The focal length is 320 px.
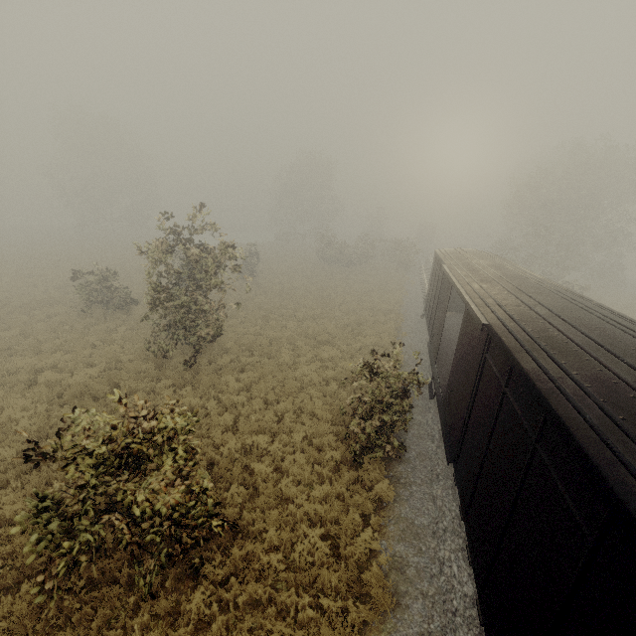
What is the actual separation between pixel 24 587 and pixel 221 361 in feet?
29.1

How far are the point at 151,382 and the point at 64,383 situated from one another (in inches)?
127

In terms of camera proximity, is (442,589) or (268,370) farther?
(268,370)

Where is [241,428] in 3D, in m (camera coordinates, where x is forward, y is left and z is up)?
(10.27, 2.45, -3.58)

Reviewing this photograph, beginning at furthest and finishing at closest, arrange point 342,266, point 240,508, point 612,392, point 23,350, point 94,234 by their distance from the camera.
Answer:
1. point 94,234
2. point 342,266
3. point 23,350
4. point 240,508
5. point 612,392

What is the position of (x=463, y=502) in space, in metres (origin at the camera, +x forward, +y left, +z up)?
(6.45, -2.95, -3.74)

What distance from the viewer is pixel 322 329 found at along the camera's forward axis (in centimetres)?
1869

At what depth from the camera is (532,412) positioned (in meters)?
4.19

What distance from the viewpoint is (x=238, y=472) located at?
343 inches

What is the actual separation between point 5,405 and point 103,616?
26.8ft

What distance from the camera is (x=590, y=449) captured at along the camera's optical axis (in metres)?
2.99

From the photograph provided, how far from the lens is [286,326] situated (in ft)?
65.5

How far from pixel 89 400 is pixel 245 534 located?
24.7ft

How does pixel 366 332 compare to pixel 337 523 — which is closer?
pixel 337 523

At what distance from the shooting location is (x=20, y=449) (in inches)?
349

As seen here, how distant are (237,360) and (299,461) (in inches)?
297

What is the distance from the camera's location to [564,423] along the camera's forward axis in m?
3.36

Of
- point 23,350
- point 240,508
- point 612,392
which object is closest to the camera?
point 612,392

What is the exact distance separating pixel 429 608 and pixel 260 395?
27.0 ft

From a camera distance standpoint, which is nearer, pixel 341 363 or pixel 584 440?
pixel 584 440

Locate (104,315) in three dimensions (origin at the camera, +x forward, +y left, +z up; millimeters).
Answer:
(19875, 13322, 155)

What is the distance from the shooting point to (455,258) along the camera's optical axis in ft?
47.1
